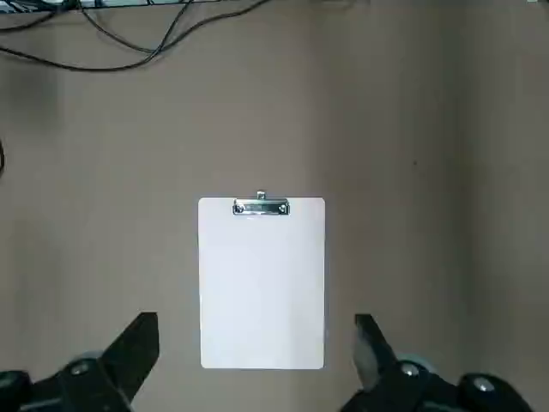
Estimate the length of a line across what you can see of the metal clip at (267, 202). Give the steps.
True size ~ 9.5 cm
Edges: (234, 202), (288, 202)
Apparent size = 288 - 234 = 54 px
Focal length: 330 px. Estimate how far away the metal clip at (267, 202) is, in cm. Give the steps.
Distance from the camera = focal length * true size / apparent size = 330 * 9.5 / 54 = 58.1 cm
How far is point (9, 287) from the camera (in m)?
0.602
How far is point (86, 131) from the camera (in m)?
0.588
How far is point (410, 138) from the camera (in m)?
0.578
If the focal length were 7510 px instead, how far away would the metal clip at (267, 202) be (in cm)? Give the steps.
Distance from the camera = focal length * true size / apparent size = 7510 * 9.5 / 54 = 1321.2 cm
